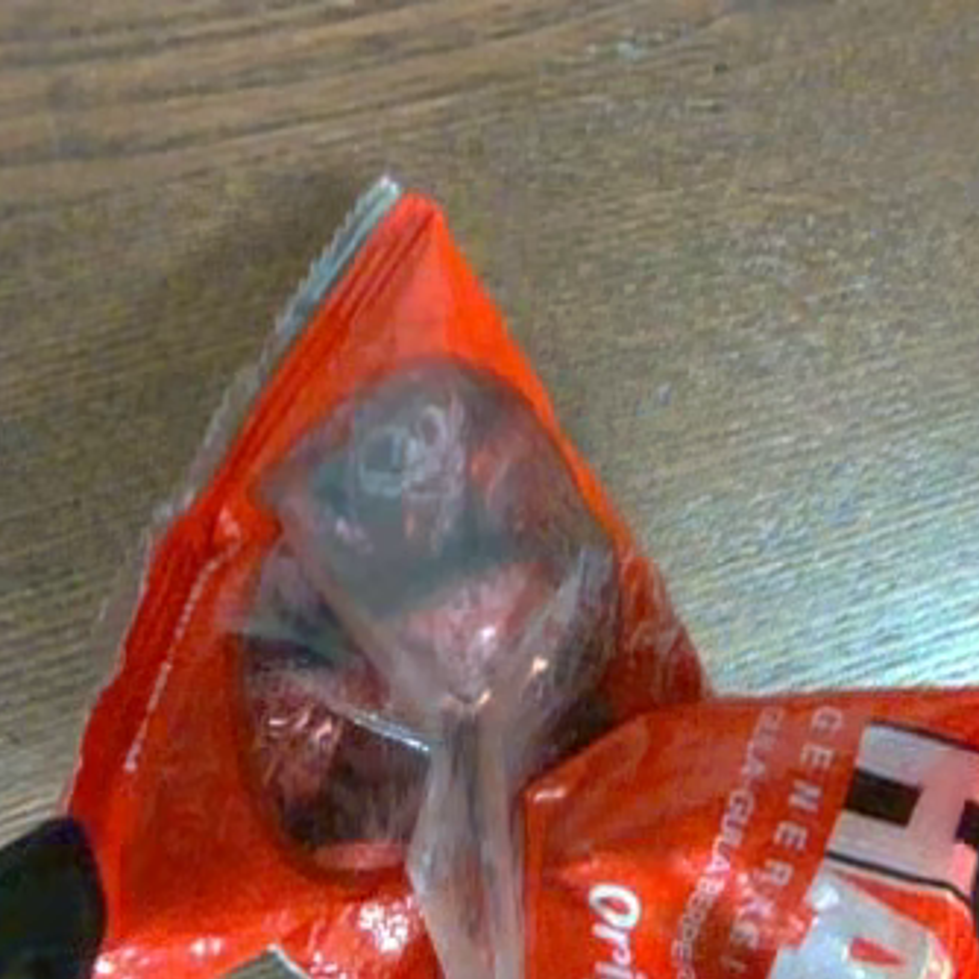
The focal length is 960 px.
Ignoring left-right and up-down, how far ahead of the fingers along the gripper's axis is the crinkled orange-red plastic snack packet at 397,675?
0.016 meters from the fingertips.
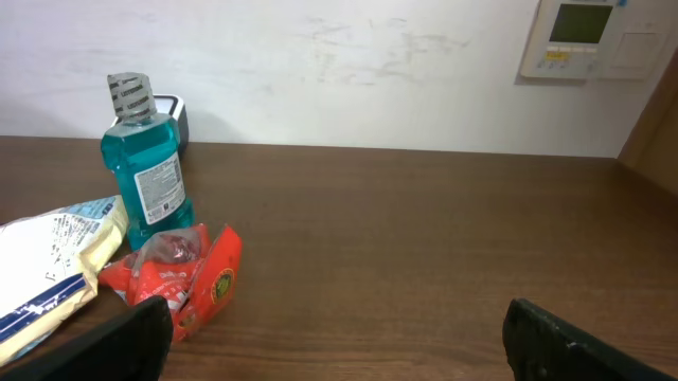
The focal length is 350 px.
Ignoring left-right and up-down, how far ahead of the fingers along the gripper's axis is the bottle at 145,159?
0.217 meters from the fingertips.
